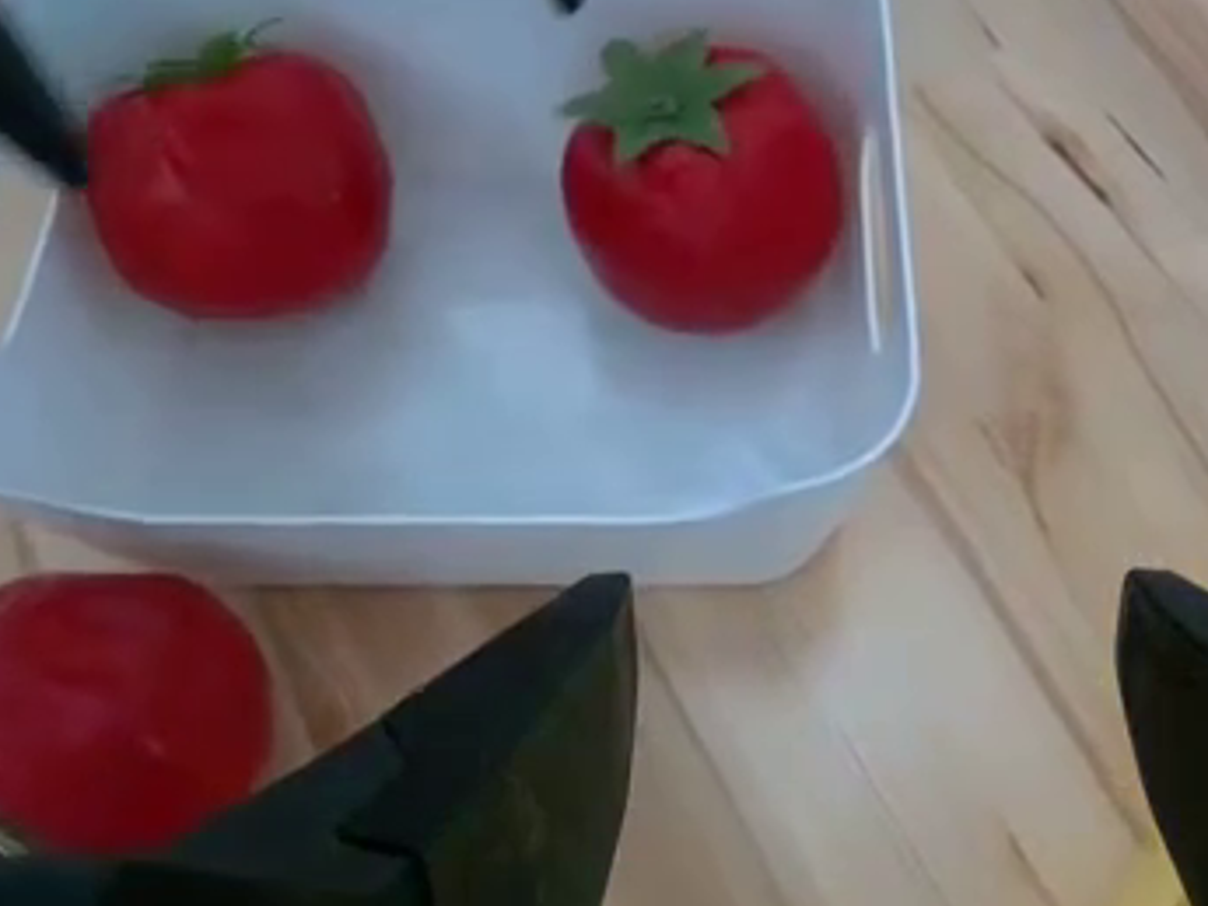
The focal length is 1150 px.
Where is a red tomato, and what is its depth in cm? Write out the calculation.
Pixel: (702, 183)
Edges: (702, 36), (702, 330)
Size in pixels = 330 - 36 = 294 px
Physical size ≈ 7.0 cm
Depth = focal length × physical size / size in pixels = 1150 × 7.0 / 294 = 27.4 cm
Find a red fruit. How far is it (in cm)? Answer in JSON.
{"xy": [85, 708], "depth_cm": 20.7}
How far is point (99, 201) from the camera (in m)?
0.26
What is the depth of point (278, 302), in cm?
27.1
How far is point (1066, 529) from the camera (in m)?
0.29
